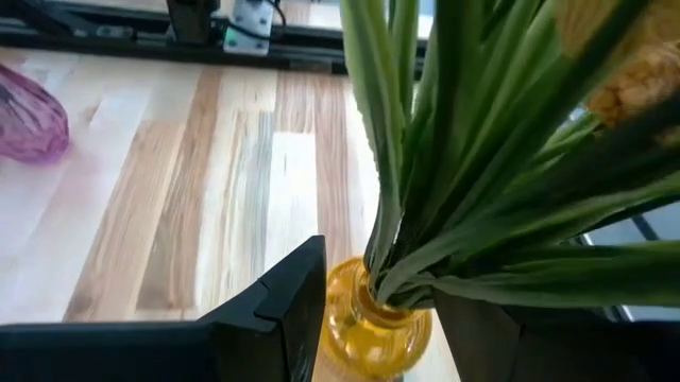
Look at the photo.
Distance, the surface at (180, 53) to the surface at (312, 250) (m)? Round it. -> 0.39
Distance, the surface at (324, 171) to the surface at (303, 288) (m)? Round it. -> 0.27
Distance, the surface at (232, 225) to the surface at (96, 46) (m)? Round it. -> 0.27
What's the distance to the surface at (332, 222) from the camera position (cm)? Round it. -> 31
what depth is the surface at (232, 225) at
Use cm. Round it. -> 29
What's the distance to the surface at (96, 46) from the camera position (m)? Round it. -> 0.37
